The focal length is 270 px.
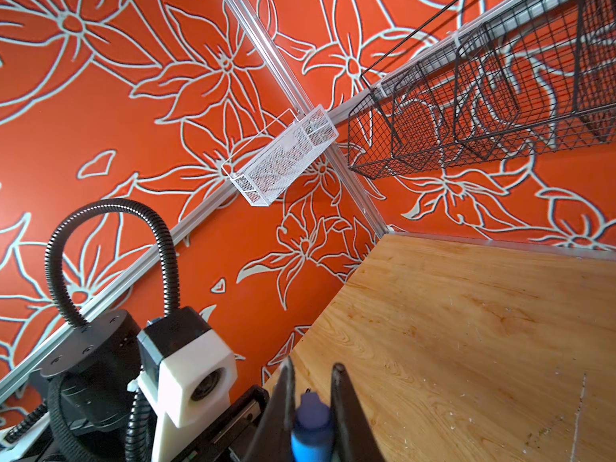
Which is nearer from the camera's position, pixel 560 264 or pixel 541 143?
pixel 541 143

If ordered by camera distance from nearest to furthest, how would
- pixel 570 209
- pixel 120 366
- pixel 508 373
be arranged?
pixel 120 366 → pixel 508 373 → pixel 570 209

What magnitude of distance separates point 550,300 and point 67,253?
91.2 centimetres

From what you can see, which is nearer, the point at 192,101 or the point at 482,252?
the point at 482,252

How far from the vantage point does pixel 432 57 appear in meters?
0.408

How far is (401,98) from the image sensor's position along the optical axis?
1.706 feet

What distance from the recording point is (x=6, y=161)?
0.521m

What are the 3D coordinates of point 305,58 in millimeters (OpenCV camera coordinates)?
(-7, -402, 657)

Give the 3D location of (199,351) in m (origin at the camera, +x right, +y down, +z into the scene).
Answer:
(-0.056, 0.058, 0.141)

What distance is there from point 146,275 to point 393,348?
1.877 feet

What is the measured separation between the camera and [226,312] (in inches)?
28.29

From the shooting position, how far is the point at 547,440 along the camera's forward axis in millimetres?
324

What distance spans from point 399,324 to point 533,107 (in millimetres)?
436

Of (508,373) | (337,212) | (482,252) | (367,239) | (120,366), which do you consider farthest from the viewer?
(367,239)

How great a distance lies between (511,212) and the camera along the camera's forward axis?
1.745 feet

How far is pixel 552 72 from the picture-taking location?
1.125 ft

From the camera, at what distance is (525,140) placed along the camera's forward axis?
0.427m

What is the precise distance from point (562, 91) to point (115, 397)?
1.902 feet

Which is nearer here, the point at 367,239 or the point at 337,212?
the point at 337,212

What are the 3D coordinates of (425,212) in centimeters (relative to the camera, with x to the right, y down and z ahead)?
(32.0, -4.8, 72.1)

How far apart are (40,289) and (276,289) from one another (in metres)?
0.507

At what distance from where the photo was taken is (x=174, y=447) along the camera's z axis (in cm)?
16.1

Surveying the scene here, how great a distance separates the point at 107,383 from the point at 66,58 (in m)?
0.662
